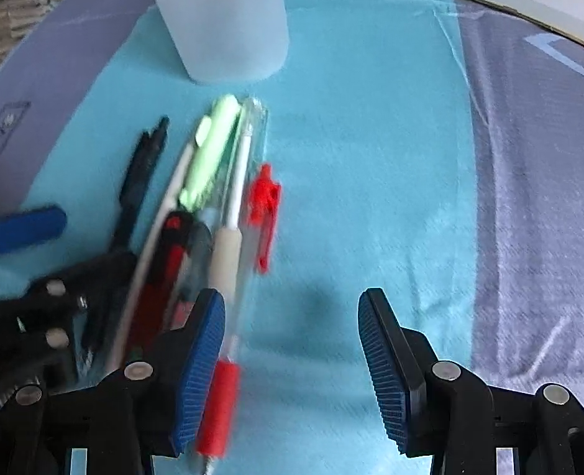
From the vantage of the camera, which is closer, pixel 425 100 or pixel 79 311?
pixel 79 311

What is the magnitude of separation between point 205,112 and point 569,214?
0.199m

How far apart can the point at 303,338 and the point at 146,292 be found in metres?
0.068

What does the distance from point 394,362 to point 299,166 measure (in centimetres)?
11.6

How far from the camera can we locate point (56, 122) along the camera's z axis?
0.733 ft

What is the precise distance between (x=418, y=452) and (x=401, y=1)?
27.3cm

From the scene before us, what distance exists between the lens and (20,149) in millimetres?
219

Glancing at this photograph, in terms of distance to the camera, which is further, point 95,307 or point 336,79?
point 336,79

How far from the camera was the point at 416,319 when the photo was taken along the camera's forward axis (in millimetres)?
140

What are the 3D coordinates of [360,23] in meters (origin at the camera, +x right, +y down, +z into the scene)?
(0.046, -0.141, 0.223)

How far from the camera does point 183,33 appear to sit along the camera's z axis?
18.1 cm

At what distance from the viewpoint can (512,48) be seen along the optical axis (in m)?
0.197

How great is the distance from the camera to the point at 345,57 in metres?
0.209

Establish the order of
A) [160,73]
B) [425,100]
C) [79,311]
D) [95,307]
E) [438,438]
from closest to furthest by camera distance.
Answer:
[438,438], [79,311], [95,307], [425,100], [160,73]

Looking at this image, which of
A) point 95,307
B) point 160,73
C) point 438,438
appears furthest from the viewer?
point 160,73

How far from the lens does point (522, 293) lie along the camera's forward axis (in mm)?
137

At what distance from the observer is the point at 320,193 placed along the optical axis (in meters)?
0.171

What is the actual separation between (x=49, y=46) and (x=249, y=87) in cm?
24.0

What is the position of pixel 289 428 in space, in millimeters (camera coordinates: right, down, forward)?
(-1, 71, 129)

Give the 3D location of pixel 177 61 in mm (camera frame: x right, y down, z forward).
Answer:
(-77, -116, 230)

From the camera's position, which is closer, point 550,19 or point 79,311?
point 79,311

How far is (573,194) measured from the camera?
0.496 feet

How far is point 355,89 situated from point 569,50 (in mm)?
167
